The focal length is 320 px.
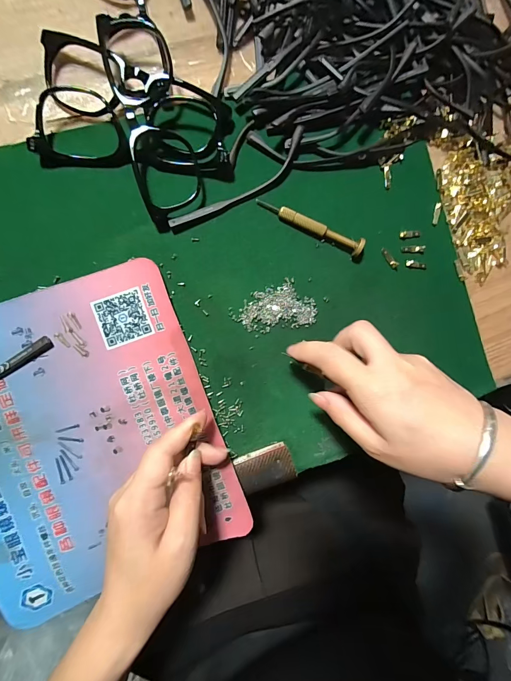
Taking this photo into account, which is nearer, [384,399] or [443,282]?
[384,399]

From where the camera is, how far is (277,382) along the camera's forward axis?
26.9cm

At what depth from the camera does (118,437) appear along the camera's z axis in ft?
0.82

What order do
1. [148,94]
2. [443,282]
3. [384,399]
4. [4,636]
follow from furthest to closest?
[4,636], [443,282], [148,94], [384,399]

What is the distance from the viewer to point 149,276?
0.816 feet

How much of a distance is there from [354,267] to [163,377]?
18.4 centimetres

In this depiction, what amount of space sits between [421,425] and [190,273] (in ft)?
0.64

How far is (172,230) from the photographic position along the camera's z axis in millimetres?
256

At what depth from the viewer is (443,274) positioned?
0.937 feet

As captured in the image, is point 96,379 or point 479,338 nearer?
point 96,379

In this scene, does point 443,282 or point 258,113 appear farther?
point 443,282

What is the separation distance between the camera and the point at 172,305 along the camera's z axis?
0.822ft

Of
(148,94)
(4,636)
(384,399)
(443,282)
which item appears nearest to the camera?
(384,399)

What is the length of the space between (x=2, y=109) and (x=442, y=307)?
0.39 m

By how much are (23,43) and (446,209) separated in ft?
1.19

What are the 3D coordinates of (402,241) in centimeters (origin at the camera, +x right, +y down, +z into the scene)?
(12.9, -8.6, 28.0)

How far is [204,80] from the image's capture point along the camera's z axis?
25.7 cm

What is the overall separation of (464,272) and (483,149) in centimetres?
10.6

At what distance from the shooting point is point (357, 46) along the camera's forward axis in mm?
262

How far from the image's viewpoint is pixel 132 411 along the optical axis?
25.2cm

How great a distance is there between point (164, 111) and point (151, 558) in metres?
0.31

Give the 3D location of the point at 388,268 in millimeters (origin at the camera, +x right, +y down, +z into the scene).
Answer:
(116, -63, 278)

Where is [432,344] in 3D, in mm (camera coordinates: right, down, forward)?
(162, 4, 292)
